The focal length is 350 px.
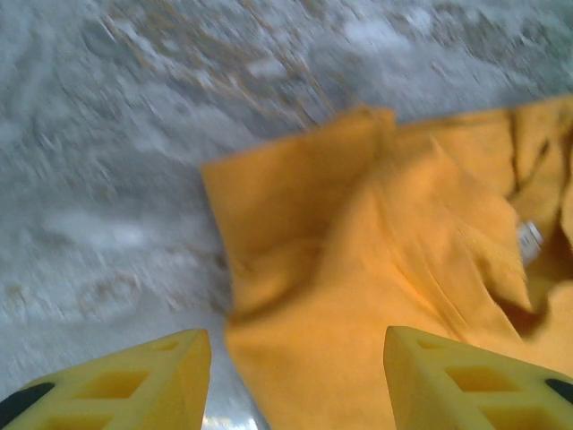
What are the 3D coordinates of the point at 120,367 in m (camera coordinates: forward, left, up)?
(0.071, 0.035, -0.031)

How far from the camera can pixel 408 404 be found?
0.247 feet

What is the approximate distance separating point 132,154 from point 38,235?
44mm

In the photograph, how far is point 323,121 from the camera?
16.5 cm

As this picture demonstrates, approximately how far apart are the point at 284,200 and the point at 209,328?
0.062 m

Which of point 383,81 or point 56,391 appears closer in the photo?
point 56,391

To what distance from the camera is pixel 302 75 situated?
16.1 centimetres

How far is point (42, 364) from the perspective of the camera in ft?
0.412

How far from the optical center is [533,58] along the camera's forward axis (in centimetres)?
21.8

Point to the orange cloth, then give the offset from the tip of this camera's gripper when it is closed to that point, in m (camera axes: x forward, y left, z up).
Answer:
(376,269), offset (0.033, -0.029, 0.016)

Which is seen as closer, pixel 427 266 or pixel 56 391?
pixel 56 391

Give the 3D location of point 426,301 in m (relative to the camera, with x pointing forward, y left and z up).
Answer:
(0.134, -0.052, -0.033)

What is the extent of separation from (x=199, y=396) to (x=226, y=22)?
0.141 meters

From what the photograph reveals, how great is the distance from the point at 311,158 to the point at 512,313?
0.110 metres

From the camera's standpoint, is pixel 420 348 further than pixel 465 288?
No

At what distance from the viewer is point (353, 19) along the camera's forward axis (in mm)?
170

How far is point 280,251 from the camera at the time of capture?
136 mm

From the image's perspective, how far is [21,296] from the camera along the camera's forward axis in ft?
0.403
